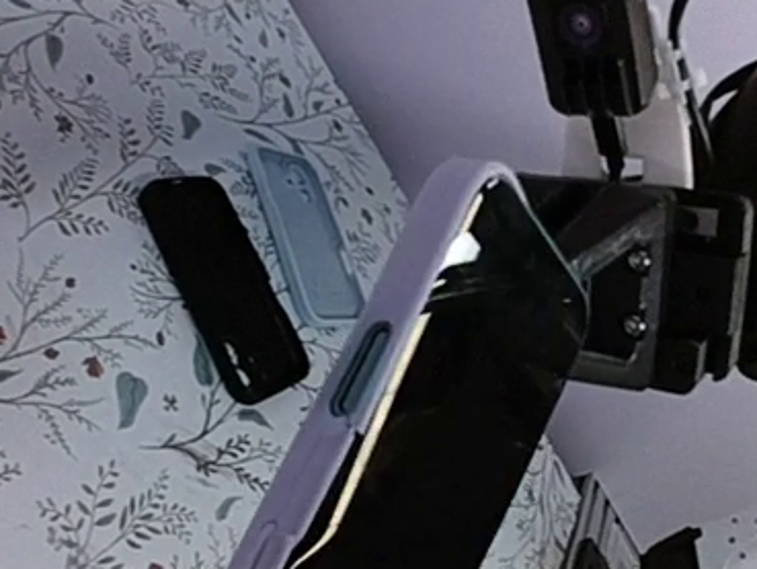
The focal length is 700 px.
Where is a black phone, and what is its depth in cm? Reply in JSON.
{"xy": [220, 274], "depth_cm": 42.9}
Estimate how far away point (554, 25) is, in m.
0.214
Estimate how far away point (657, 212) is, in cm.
20.7
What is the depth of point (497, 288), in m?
0.151
